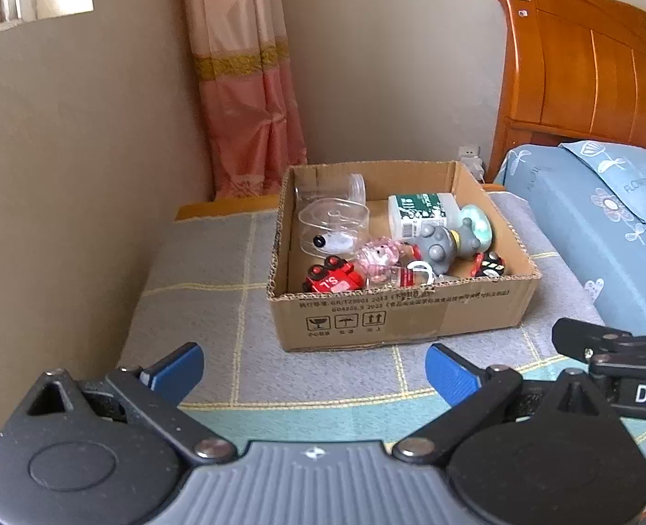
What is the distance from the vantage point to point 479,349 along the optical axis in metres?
0.317

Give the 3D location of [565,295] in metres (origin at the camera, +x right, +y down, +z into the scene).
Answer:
(0.305, 0.041, 0.356)

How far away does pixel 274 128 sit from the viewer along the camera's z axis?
793 mm

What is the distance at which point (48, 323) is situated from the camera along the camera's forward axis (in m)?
0.273

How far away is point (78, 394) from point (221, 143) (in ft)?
2.783

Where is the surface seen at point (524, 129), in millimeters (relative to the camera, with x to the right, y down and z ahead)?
(644, -423, 913)

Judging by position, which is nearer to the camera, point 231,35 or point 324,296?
point 324,296

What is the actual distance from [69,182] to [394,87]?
3.318ft

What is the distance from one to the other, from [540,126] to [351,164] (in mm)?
850

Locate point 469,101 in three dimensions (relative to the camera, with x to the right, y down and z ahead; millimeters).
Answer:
(521, -567, 1053)

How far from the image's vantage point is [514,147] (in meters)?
0.958

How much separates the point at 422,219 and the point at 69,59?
478mm

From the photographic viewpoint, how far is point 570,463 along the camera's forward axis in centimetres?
4.5

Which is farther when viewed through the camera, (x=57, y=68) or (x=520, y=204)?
(x=520, y=204)

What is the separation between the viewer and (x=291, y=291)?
0.363m

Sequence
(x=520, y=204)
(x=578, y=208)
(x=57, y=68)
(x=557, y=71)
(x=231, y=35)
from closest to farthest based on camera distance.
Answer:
(x=57, y=68) < (x=520, y=204) < (x=231, y=35) < (x=578, y=208) < (x=557, y=71)

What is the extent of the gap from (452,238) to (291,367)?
0.214 m

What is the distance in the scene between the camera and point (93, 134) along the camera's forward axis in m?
0.360

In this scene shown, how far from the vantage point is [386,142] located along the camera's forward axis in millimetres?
1157

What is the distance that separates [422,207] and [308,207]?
13.6 cm

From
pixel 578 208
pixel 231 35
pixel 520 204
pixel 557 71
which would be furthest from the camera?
pixel 557 71

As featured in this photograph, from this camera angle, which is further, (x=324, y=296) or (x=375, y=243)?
(x=375, y=243)

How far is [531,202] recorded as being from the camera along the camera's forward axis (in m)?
0.860
